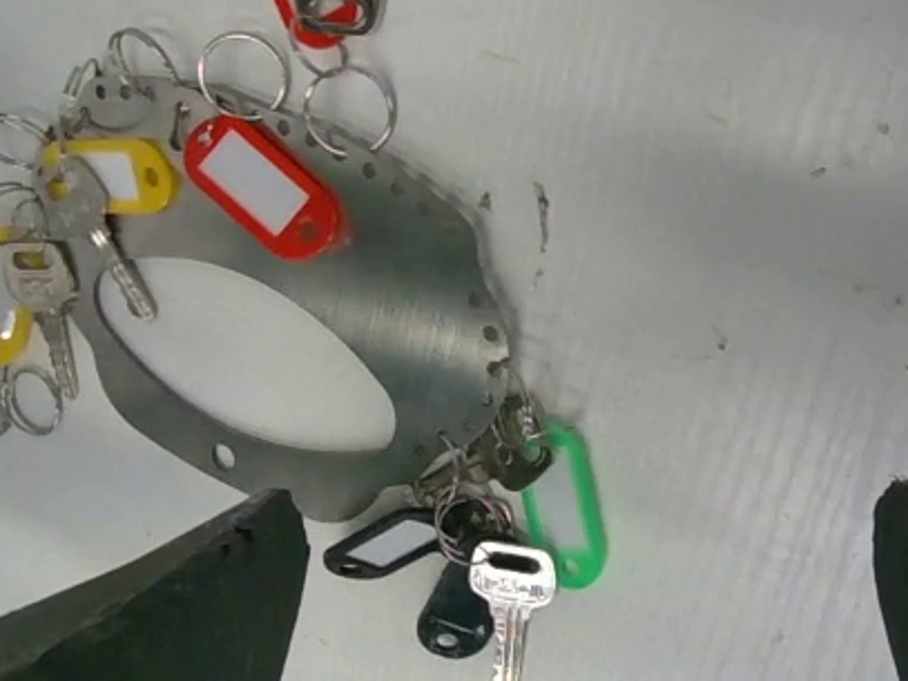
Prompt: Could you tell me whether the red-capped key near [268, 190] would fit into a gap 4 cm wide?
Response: Yes.

